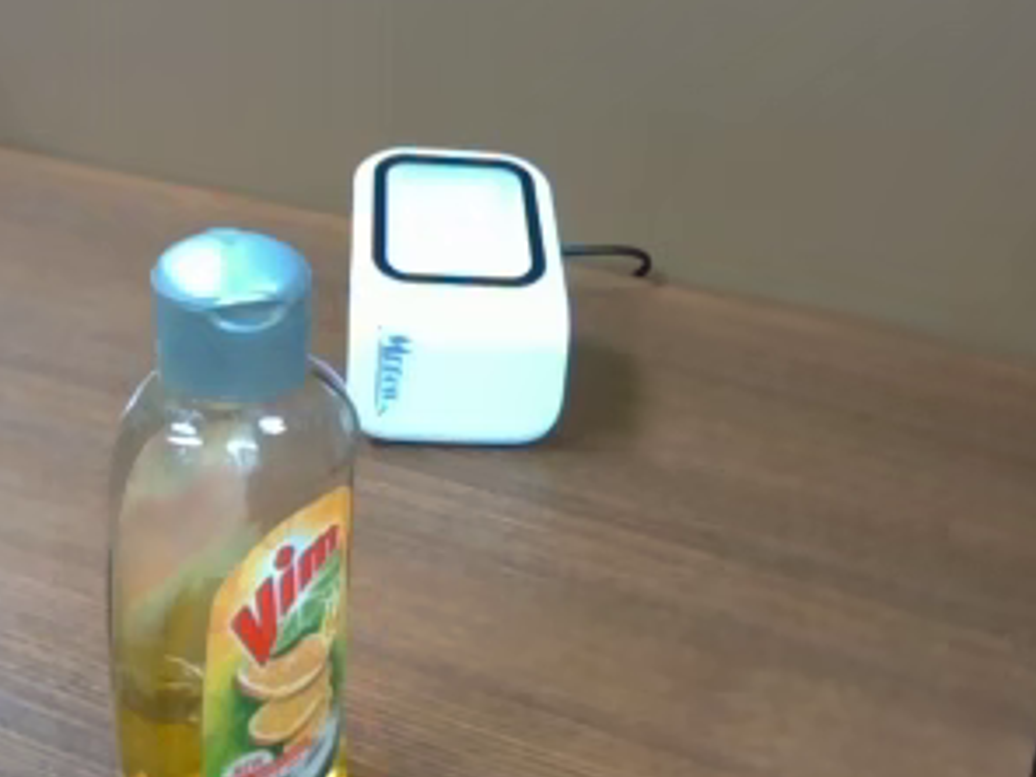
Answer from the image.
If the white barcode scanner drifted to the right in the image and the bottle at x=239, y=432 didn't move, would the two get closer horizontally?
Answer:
no
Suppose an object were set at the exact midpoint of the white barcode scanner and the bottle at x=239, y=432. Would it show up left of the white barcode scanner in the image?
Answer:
yes
